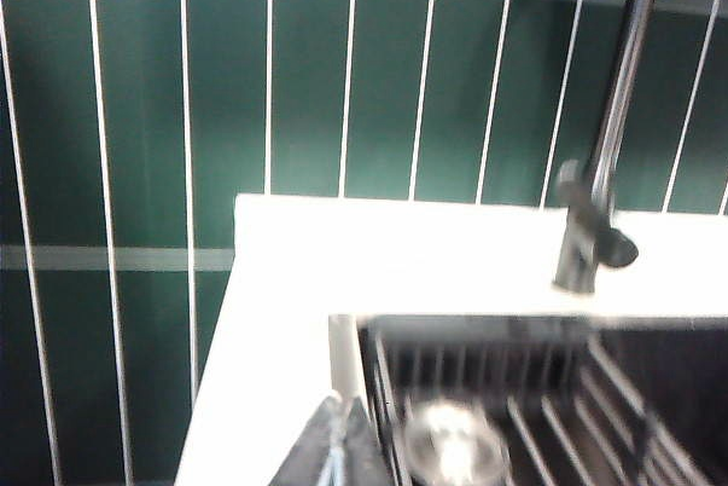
Could you tell me how far to the left or right the faucet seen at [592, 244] is from the fingers?
=> 182 millimetres right
fingertips to the faucet, forward component along the gripper's axis only?
=> around 349 millimetres
